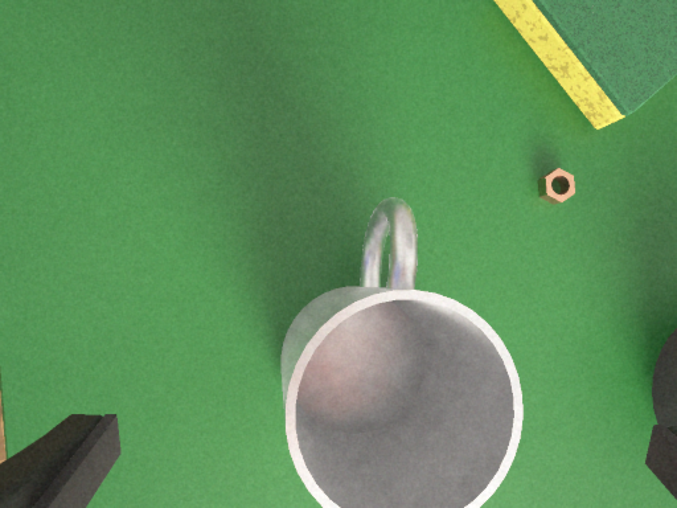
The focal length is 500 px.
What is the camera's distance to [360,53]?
0.861 feet

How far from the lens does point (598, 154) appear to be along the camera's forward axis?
0.28 meters

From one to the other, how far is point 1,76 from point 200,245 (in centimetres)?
12.4

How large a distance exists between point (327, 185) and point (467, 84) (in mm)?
96

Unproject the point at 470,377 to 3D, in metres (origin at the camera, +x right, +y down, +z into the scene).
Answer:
(0.052, 0.049, 0.195)

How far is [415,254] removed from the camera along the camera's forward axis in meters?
0.17

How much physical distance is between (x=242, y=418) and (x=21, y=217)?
0.14 m

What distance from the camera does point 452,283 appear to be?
10.33 inches

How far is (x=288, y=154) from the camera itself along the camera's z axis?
0.26 m

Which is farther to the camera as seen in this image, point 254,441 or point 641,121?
point 641,121

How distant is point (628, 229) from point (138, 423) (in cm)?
27.8

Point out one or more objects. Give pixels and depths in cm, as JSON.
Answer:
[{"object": "mug", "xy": [397, 388], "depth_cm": 25.2}, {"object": "nut", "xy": [563, 183], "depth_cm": 26.9}, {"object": "sponge", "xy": [602, 49], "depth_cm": 24.9}]

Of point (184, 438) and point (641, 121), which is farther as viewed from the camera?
point (641, 121)

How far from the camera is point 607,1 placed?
0.823 feet

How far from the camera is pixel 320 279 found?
0.25 m

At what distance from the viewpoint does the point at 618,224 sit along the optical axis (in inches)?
10.88

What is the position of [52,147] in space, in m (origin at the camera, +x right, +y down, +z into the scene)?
(-0.138, -0.051, 0.240)

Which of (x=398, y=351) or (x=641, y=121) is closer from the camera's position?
(x=398, y=351)
